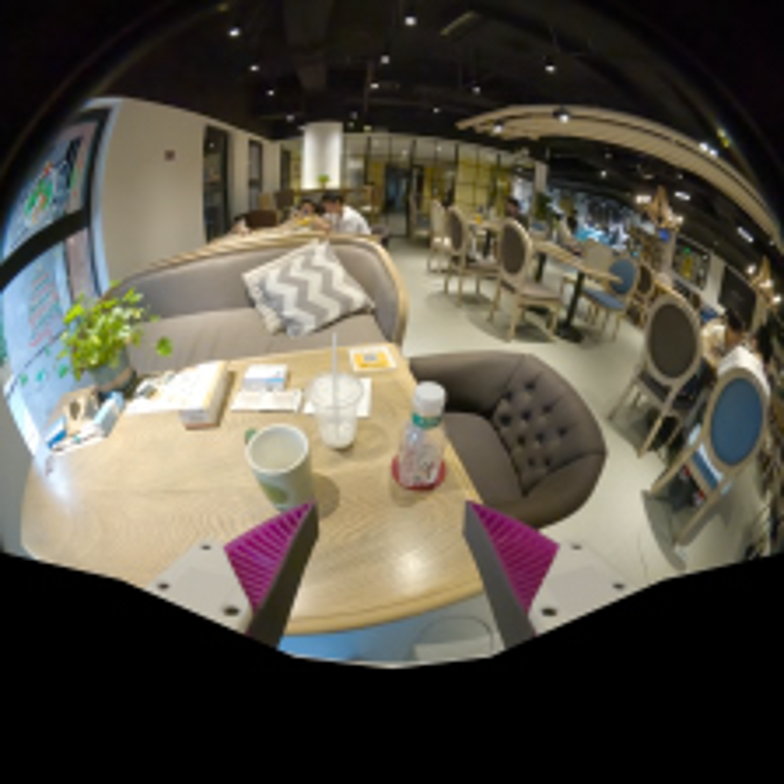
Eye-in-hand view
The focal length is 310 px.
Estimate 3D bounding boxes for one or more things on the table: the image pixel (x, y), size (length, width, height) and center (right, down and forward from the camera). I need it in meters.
1. clear plastic cup: [334, 400]; [0.079, 0.061, 0.109]; [-0.086, 0.040, 0.488] m

